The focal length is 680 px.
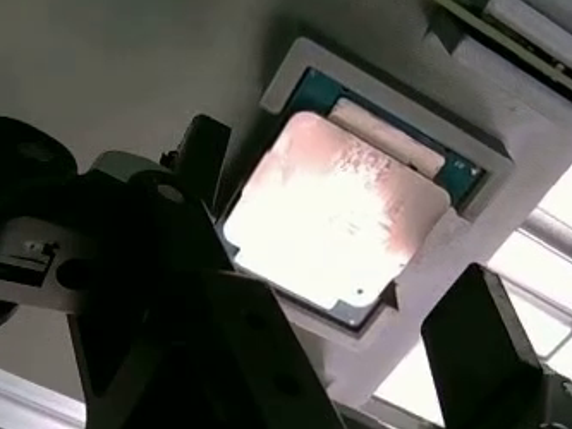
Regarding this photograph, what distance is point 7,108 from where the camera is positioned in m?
0.166

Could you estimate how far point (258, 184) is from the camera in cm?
15.6

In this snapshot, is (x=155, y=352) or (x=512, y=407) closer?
(x=155, y=352)

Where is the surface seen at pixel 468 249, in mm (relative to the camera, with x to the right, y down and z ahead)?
(48, 9, 179)

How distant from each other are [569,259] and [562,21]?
0.068m

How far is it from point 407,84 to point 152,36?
2.33 inches

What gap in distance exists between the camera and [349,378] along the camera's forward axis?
20.4 centimetres

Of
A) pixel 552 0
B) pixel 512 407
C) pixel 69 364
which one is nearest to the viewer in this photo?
pixel 512 407

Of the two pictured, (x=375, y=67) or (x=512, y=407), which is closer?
(x=512, y=407)

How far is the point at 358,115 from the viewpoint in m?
0.150

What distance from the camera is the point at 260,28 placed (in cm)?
15.5

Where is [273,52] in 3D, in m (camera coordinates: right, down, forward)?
(-0.003, -0.037, 0.157)

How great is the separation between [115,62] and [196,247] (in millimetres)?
71

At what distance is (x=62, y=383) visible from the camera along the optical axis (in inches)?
8.22

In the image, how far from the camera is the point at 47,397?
8.64 inches

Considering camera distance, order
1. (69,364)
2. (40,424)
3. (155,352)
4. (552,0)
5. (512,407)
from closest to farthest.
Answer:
1. (155,352)
2. (512,407)
3. (552,0)
4. (69,364)
5. (40,424)

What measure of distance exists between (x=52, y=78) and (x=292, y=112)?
5.8cm

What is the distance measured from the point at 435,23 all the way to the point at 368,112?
0.024 meters

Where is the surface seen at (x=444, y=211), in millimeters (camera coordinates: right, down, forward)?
(36, 0, 157)

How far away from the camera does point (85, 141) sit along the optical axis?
16.9 cm

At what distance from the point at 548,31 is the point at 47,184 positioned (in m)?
0.095

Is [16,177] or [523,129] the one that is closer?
[16,177]

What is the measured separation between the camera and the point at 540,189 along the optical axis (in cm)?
17.0
